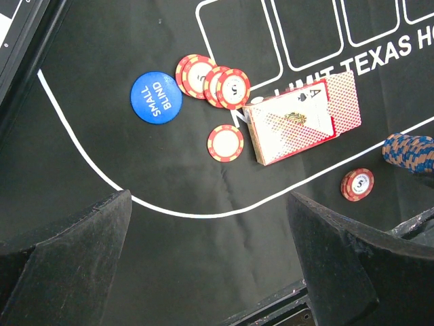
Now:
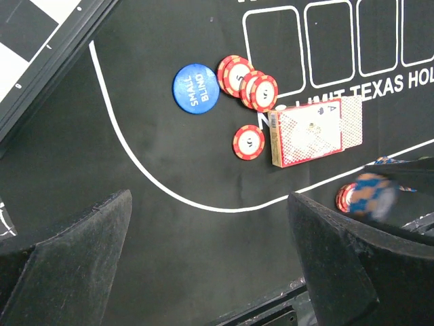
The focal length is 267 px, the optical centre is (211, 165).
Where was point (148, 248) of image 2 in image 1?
[137, 261]
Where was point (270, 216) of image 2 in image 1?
[264, 216]
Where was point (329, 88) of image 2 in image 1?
[314, 68]
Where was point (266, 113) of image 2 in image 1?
[240, 109]
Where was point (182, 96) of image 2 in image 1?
[142, 108]
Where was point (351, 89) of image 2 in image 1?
[342, 64]
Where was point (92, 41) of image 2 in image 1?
[40, 70]
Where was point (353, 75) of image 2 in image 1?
[342, 47]
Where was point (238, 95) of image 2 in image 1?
[203, 96]
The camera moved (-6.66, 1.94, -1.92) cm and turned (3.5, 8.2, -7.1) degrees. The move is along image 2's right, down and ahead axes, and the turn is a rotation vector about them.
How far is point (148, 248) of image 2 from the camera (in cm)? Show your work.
In image 1: (137, 261)
Lens distortion: small
Without the rotation = (137, 261) rotated by (-3.5, -8.2, 7.1) degrees = (78, 273)
Shift in x = 78 − 148 = -70 px
Pixels from centre = 78 − 211 = -133 px
Depth = (focal length × move right − pixels from centre × move ahead) / shift = (267 × (-6.66) − (-133) × (-1.92)) / (-70) = (-1778.22 − 255.36) / (-70) = -2033.58 / (-70) = 29.1 cm
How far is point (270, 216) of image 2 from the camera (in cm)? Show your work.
In image 1: (264, 216)
Lens distortion: small
Without the rotation = (264, 216) rotated by (-3.5, -8.2, 7.1) degrees = (218, 236)
Shift in x = 218 − 270 = -52 px
Pixels from centre = 218 − 211 = 7 px
Depth = (focal length × move right − pixels from centre × move ahead) / shift = (267 × (-6.66) − 7 × (-1.92)) / (-52) = (-1778.22 − (-13.44)) / (-52) = -1764.78 / (-52) = 33.9 cm
